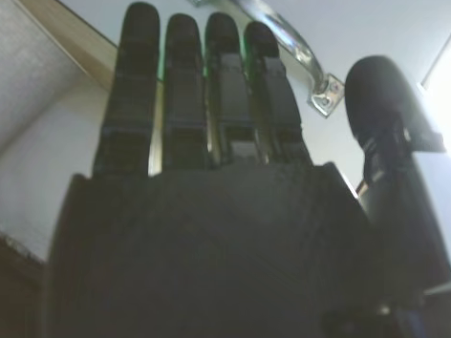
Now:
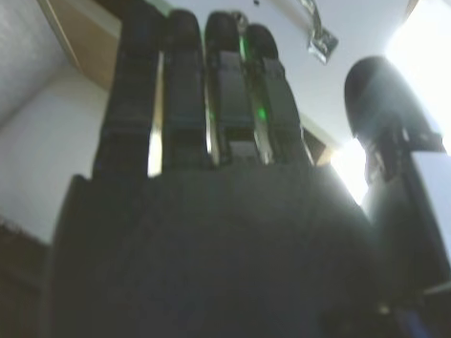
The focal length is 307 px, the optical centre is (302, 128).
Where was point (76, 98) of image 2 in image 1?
[89, 113]
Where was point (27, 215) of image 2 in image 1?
[35, 238]
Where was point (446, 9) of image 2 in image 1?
out of view
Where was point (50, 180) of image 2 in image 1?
[59, 202]
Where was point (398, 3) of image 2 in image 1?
out of view
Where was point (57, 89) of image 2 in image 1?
[69, 102]
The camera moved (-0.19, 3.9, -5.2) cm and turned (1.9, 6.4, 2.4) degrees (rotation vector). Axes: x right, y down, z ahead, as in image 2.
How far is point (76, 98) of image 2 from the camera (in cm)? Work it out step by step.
Match in image 1: (89, 113)
Lens distortion: too large to triangulate
Estimated depth ≈ 35.0 cm
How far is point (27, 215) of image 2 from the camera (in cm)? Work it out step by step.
Match in image 1: (35, 238)
Lens distortion: too large to triangulate
Estimated depth ≈ 30.8 cm
